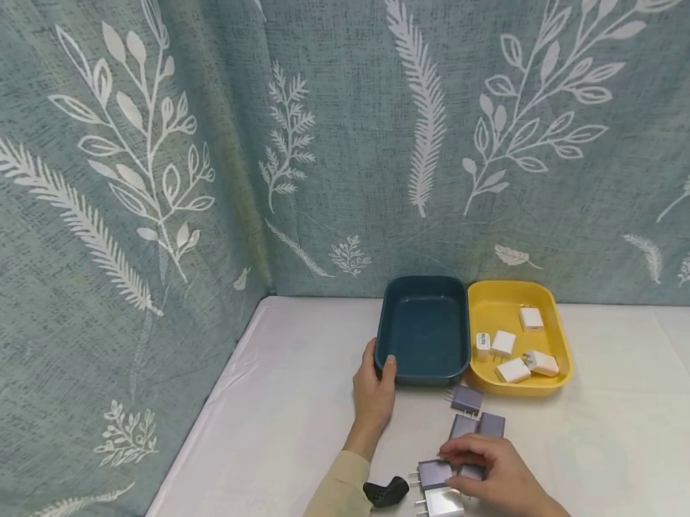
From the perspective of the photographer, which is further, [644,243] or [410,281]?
[410,281]

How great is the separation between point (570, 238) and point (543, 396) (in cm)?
29.5

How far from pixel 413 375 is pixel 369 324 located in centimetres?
18.4

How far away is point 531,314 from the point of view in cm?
65.0

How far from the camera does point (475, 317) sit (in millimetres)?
690

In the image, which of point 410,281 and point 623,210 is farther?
point 410,281

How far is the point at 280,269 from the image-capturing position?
2.458ft

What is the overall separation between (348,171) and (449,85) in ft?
0.598

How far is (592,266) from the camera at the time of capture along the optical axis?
575 mm

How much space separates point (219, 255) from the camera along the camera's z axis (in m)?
0.581

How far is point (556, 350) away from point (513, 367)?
0.097 m

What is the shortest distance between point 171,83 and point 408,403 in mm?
585

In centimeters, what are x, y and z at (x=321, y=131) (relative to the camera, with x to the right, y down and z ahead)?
(-3.0, -18.8, 48.1)

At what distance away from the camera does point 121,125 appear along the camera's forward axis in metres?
0.426

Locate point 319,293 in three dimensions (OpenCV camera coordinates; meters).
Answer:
(-0.053, 0.084, 0.791)

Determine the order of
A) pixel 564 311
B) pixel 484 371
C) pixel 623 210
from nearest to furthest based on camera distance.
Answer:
1. pixel 623 210
2. pixel 484 371
3. pixel 564 311

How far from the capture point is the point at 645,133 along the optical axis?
39.9 centimetres

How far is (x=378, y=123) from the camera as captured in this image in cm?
44.6

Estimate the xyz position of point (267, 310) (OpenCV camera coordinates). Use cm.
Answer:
(-16.2, 12.3, 79.3)

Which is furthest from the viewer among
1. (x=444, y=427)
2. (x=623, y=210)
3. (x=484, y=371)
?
(x=484, y=371)

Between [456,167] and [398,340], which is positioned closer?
[456,167]

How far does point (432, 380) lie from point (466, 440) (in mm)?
157

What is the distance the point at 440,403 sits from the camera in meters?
0.564
